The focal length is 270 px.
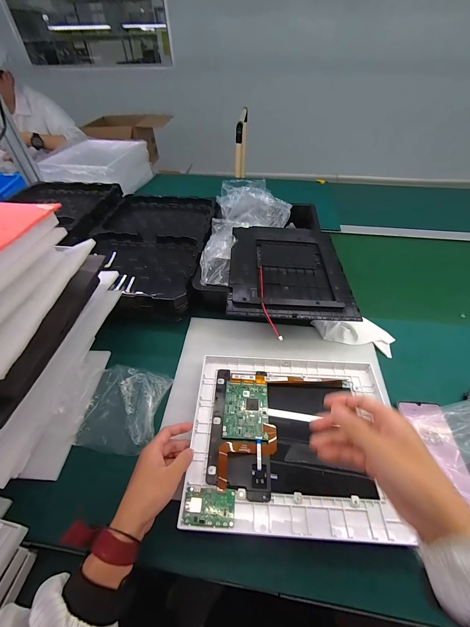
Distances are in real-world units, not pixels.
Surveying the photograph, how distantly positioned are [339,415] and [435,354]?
16.68 inches

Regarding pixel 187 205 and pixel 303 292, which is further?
pixel 187 205

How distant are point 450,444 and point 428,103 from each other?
2.321 m

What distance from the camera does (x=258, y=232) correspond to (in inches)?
25.90

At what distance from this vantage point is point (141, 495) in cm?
29.8

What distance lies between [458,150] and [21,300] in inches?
99.06

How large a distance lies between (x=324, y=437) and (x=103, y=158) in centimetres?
122.8

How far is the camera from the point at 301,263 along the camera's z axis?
581 millimetres

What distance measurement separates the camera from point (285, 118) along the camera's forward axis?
7.828 feet

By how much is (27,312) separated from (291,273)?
1.453ft

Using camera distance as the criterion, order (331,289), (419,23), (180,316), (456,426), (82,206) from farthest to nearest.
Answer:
(419,23), (82,206), (180,316), (331,289), (456,426)

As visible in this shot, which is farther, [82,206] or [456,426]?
[82,206]

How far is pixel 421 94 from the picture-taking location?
5.850 feet

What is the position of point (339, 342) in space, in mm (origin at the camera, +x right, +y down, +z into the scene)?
(209, 58, 536)

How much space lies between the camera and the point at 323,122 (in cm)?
223.9

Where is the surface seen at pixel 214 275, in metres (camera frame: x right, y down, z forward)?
(-0.043, -0.081, 0.576)

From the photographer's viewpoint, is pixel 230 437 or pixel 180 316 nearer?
pixel 230 437

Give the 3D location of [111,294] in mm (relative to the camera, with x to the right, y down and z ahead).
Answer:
(-230, -36, 502)

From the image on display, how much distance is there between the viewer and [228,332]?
1.867ft

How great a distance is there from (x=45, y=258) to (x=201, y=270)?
11.55 inches

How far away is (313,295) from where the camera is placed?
0.519 m

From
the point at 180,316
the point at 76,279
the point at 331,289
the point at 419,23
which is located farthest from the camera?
the point at 419,23

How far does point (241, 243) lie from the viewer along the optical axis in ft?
2.012
